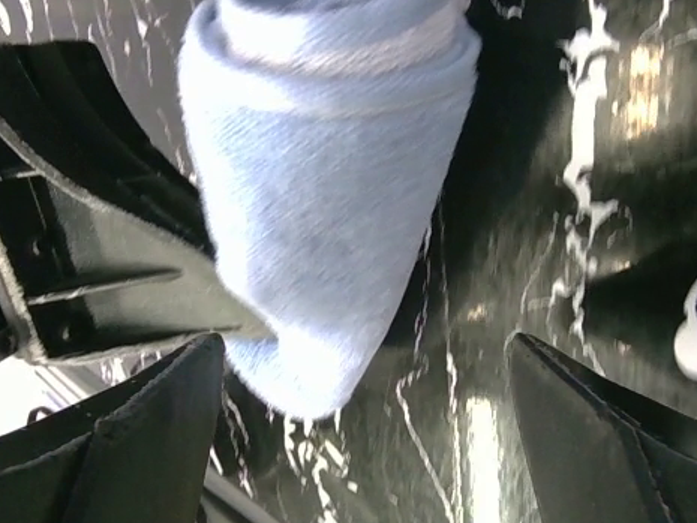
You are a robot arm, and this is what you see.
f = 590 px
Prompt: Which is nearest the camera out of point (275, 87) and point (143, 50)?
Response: point (275, 87)

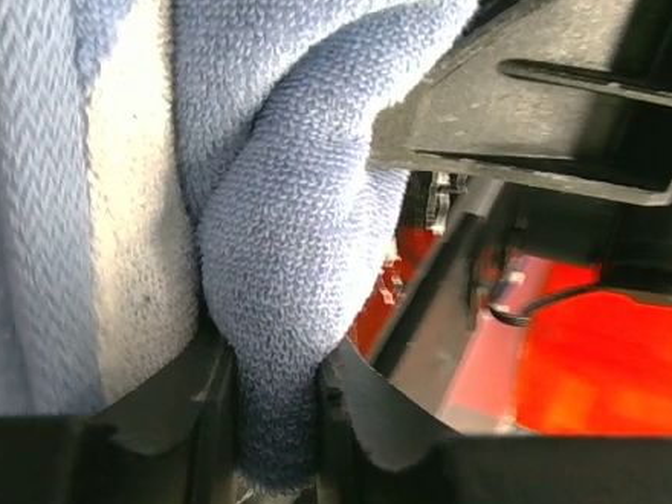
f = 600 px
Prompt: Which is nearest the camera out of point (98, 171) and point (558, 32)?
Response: point (98, 171)

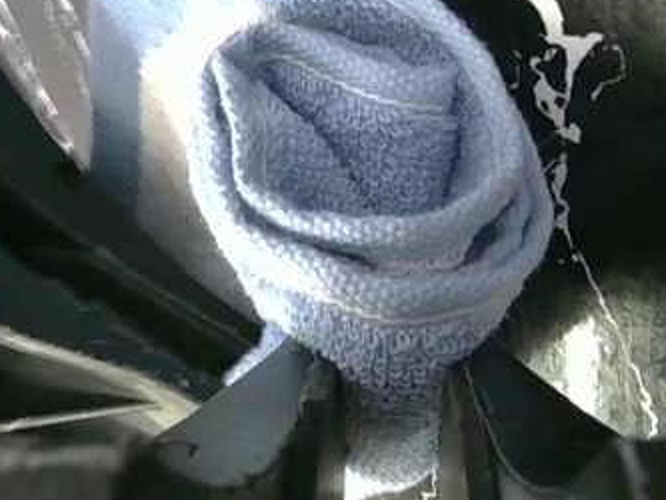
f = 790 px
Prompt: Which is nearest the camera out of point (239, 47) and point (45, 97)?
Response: point (239, 47)

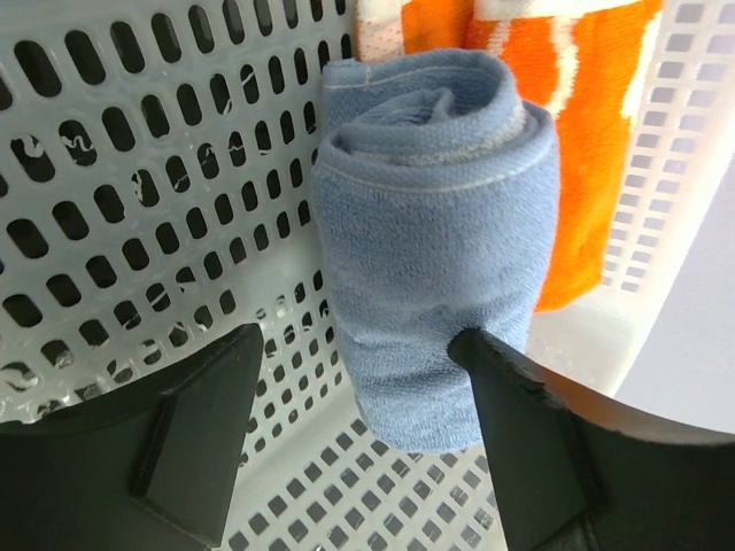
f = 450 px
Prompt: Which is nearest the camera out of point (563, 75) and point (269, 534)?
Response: point (563, 75)

